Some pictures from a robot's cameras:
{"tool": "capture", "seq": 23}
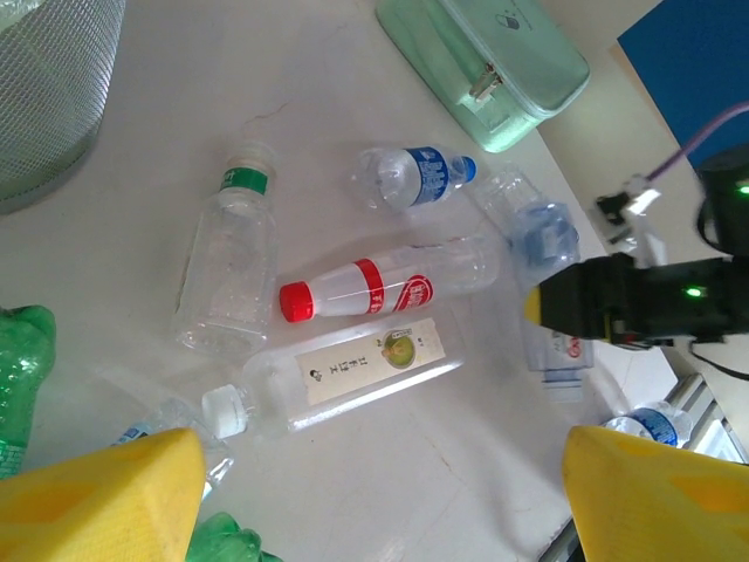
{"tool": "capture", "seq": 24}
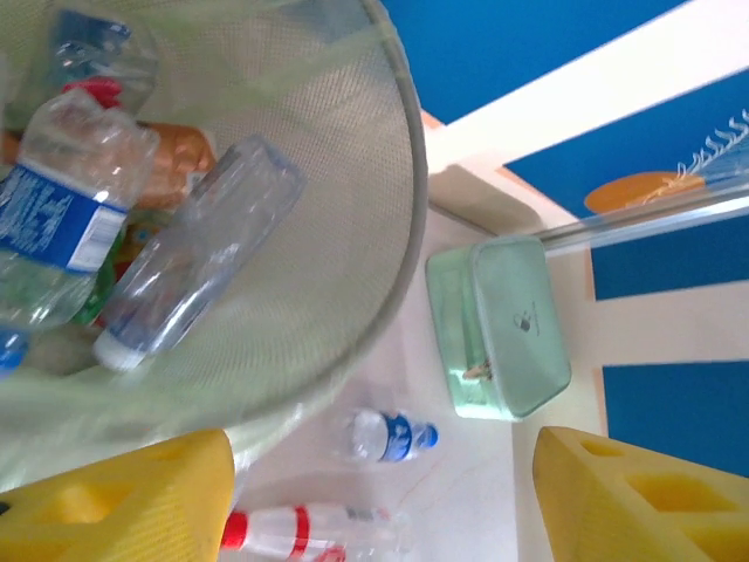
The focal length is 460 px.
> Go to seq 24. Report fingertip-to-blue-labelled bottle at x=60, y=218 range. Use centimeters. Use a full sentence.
The distance separating the blue-labelled bottle at x=60, y=218 from the fingertips is 21.6 centimeters.
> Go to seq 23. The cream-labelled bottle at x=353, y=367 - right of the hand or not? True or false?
False.
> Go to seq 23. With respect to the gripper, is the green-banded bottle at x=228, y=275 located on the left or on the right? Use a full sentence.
To bring the tool in line with the green-banded bottle at x=228, y=275, nudge it left.
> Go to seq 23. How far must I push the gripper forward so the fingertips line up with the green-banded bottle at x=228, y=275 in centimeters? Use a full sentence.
Along the tool axis, the green-banded bottle at x=228, y=275 sits beyond the tool tip by 21.1 centimeters.
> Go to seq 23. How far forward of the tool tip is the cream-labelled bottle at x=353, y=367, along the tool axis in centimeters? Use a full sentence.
Counting only the direction the gripper points, the cream-labelled bottle at x=353, y=367 is ahead of the jaw tips by 18.9 centimeters.
